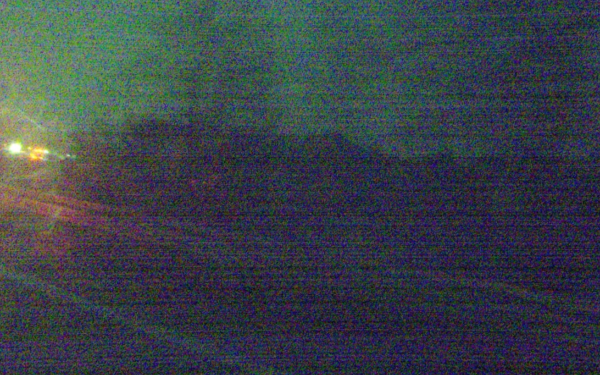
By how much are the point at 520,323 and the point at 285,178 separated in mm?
10197

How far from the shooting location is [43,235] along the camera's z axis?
1325cm

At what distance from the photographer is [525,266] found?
10.6m

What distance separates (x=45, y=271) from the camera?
9250 millimetres

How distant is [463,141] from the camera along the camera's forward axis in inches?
421

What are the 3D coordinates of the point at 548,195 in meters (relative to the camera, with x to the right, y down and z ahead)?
(5.00, 0.14, 10.41)

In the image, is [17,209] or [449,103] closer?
[449,103]

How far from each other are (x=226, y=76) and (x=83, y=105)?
11.4 meters

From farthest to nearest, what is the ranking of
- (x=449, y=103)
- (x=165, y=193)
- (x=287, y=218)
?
(x=165, y=193), (x=287, y=218), (x=449, y=103)

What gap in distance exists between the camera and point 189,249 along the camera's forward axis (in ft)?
34.7

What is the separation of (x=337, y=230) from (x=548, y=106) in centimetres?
706

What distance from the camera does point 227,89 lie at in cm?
1660

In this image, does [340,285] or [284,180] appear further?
[284,180]

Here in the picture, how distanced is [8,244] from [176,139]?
599 cm

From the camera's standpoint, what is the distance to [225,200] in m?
16.9

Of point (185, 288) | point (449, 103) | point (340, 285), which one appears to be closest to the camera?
point (340, 285)

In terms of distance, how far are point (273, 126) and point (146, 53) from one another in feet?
15.0

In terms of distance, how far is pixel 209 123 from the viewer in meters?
16.1

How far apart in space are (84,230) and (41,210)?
1939mm

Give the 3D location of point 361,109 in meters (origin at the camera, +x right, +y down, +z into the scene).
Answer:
(1.87, -2.23, 16.17)

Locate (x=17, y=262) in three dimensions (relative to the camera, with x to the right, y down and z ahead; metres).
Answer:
(-4.72, 1.23, 9.82)

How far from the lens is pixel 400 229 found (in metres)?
12.3

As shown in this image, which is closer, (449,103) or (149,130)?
(449,103)
